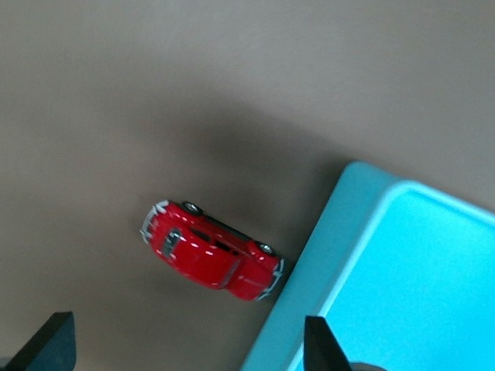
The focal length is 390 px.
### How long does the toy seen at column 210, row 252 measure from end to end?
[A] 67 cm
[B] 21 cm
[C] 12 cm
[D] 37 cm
C

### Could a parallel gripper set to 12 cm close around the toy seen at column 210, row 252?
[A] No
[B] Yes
B

